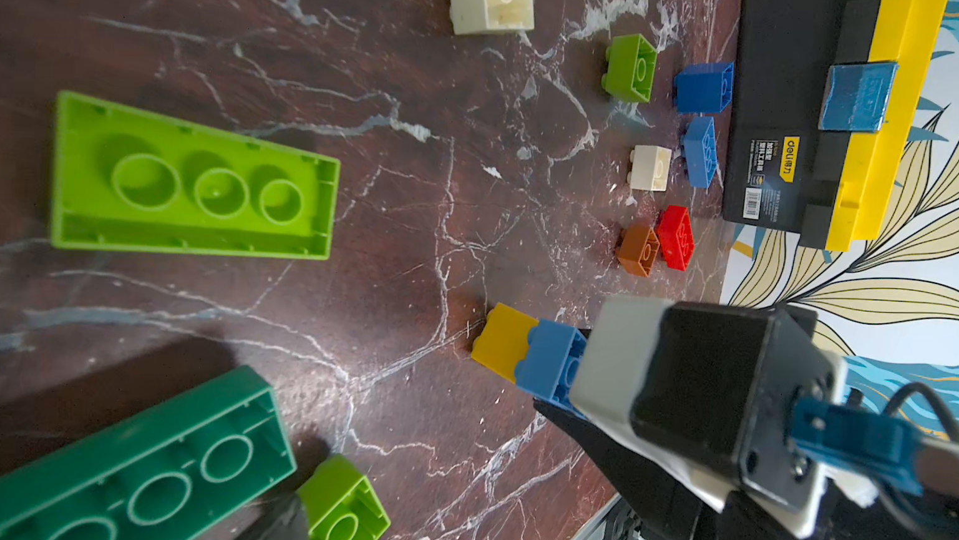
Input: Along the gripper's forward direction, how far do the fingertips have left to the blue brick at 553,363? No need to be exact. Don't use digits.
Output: nine centimetres
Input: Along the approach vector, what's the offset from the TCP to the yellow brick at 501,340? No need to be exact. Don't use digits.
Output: twelve centimetres
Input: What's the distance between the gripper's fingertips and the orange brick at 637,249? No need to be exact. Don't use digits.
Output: twenty-seven centimetres
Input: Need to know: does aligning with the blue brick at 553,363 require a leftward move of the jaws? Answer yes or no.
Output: no
